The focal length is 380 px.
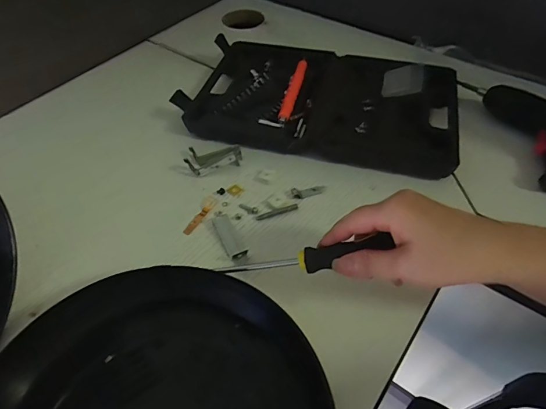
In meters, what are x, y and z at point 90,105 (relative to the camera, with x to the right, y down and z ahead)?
(-0.261, -0.142, 0.546)

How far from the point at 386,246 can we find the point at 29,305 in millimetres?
324

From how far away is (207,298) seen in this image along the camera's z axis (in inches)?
12.92

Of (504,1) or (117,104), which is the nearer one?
(117,104)

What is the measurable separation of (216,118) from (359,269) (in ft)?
0.988

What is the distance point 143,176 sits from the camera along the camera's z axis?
452mm

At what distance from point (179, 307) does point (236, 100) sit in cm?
29.3

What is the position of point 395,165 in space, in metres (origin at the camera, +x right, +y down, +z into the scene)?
(0.148, -0.047, 0.462)

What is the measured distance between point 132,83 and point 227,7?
0.310 metres

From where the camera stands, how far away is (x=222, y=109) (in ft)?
1.660

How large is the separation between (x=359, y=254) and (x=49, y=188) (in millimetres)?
347

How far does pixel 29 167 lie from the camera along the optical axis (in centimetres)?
43.4

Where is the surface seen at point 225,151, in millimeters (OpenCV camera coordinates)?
(-59, -65, 474)

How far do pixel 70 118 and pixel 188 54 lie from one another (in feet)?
0.728

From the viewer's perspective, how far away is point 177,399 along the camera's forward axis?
0.961 feet

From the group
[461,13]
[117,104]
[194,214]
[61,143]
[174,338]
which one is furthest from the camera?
[461,13]

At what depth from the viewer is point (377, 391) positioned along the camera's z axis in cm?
30.4

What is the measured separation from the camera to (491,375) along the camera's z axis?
68.1 cm

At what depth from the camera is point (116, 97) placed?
56.1 centimetres

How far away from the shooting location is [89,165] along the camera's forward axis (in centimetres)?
45.2

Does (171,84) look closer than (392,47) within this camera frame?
Yes

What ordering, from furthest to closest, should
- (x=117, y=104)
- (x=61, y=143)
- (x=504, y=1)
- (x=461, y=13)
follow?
1. (x=461, y=13)
2. (x=504, y=1)
3. (x=117, y=104)
4. (x=61, y=143)

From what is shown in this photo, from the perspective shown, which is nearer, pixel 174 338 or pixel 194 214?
pixel 174 338
